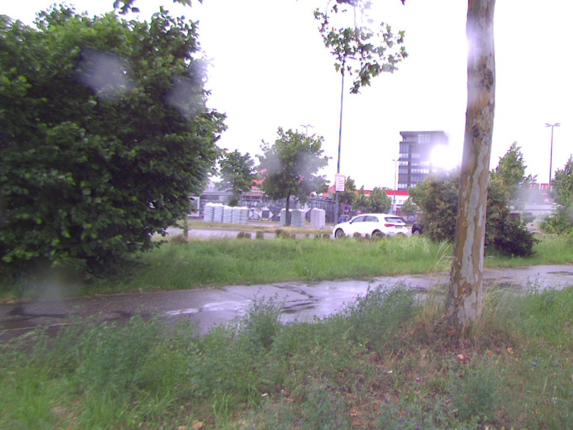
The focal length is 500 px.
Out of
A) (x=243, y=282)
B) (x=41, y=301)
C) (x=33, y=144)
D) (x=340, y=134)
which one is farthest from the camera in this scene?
(x=340, y=134)

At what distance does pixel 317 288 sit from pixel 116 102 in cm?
482

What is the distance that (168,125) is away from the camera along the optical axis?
9.42 metres

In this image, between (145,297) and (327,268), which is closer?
(145,297)

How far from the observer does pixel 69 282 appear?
9300 mm

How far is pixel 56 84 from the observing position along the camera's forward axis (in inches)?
353

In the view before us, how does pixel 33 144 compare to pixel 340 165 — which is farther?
pixel 340 165

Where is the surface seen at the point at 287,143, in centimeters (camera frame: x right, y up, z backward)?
(16, 510, -3813)

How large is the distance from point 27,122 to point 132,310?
4.49 m

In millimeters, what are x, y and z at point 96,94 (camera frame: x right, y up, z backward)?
(-3043, 1875, -8780)

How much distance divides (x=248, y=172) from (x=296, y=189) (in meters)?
22.9

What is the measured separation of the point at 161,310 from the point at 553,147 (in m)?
57.3

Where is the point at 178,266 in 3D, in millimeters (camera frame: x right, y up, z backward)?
(-2134, -1013, -10627)

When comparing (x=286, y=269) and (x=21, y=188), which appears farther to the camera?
(x=286, y=269)

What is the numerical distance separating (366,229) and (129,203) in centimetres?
1653

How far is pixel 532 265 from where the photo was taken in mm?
15487

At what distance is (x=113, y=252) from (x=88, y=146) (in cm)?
171

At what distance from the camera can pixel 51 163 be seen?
8.92m

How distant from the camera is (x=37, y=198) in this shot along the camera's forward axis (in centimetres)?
893

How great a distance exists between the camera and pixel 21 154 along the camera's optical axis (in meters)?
8.59

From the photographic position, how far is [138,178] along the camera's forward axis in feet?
30.7

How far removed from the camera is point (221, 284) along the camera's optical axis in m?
10.1

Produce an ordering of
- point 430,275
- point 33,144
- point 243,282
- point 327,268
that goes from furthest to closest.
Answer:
point 327,268 > point 243,282 > point 33,144 > point 430,275
